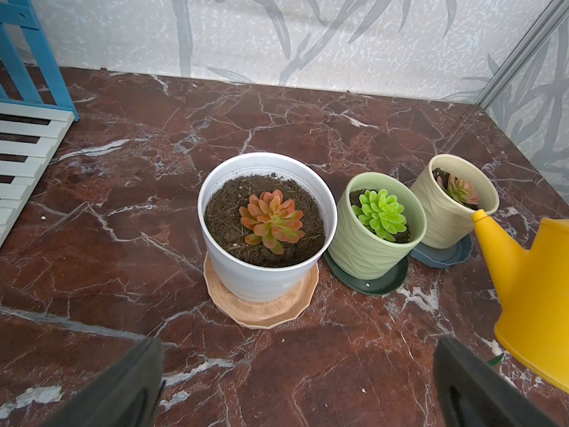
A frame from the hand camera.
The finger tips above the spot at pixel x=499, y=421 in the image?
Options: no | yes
yes
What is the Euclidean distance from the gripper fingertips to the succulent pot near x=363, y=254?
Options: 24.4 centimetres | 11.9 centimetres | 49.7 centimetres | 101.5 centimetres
24.4 centimetres
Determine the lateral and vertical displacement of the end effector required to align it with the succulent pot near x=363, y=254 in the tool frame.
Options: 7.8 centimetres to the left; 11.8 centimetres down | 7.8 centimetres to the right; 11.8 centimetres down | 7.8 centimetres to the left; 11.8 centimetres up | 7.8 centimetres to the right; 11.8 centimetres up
7.8 centimetres to the right; 11.8 centimetres down
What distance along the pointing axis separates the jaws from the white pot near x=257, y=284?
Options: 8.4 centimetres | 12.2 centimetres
12.2 centimetres
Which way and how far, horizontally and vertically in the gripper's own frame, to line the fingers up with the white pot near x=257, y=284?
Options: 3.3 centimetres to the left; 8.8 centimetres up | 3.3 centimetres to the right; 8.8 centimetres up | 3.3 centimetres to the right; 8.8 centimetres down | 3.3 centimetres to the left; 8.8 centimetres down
3.3 centimetres to the left; 8.8 centimetres down
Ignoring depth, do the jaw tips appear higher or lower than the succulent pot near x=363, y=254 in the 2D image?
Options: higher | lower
lower
